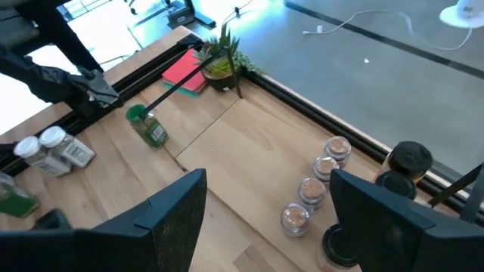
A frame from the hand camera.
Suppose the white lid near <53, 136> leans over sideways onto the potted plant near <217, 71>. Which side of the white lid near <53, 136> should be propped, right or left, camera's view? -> right
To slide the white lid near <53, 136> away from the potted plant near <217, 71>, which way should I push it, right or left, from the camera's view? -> left
